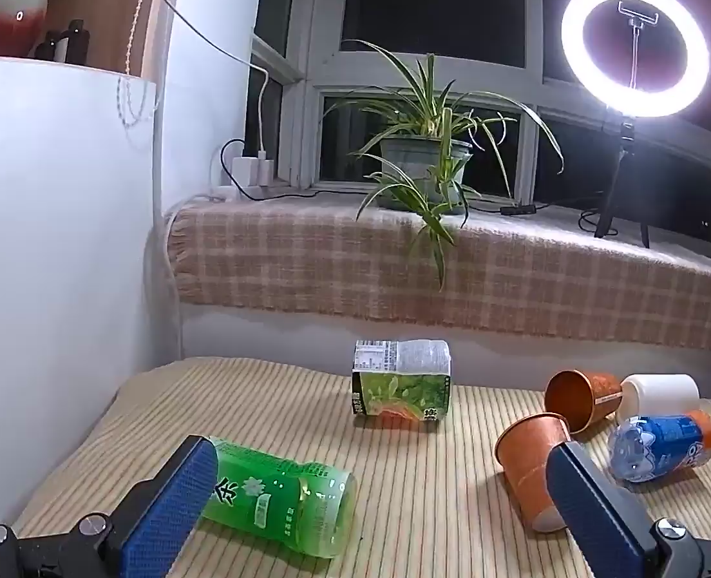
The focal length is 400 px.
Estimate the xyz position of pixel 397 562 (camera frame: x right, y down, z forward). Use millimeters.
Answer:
(27, 191, 230)

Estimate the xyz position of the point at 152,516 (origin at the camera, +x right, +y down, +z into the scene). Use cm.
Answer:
(-4.4, 4.7, 6.6)

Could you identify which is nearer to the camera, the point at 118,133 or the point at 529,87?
the point at 118,133

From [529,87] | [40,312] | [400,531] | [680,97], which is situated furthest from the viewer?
[529,87]

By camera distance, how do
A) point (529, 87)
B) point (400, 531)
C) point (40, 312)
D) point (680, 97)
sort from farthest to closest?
point (529, 87) > point (680, 97) > point (40, 312) > point (400, 531)

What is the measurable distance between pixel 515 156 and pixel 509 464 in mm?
1114

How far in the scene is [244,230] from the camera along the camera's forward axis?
51.3cm

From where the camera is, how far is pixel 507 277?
0.479 m

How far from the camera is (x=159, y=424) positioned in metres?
0.364

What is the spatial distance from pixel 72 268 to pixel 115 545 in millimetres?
434

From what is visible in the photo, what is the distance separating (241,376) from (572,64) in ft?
2.300

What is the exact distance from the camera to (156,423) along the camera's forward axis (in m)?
0.363

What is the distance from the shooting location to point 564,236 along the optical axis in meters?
0.480

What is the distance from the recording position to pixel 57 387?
1.145ft

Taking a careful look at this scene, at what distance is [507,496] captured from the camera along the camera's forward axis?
0.292m

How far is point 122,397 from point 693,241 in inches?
68.35

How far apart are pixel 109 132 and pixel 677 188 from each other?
5.371 ft

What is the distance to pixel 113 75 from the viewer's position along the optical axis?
0.382 meters

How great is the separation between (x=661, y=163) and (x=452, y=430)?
135.2cm

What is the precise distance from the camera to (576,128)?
1088mm

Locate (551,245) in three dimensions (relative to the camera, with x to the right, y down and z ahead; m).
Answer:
(0.248, -0.060, 0.461)

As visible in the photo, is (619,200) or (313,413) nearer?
(313,413)

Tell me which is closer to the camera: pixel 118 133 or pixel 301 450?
pixel 301 450
